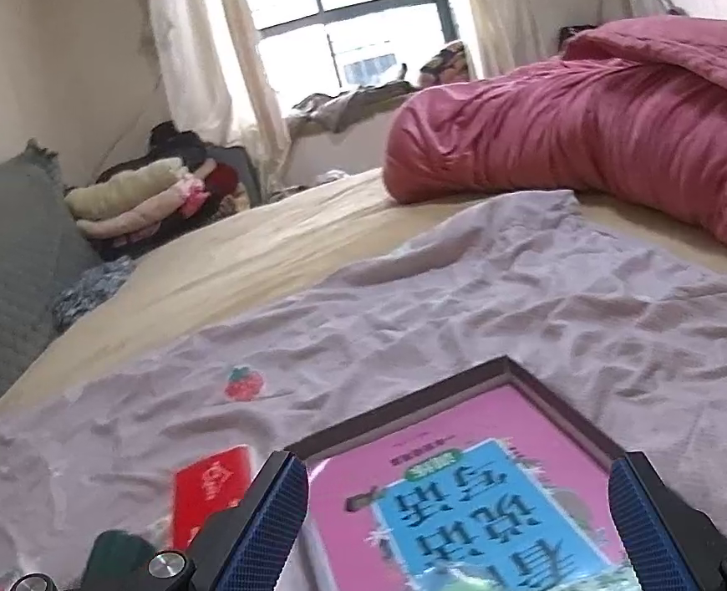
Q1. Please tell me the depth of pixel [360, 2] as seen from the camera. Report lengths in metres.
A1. 3.40 m

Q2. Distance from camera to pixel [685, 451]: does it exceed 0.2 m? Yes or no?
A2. yes

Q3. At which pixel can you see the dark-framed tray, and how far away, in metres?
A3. [467, 477], 0.38 m

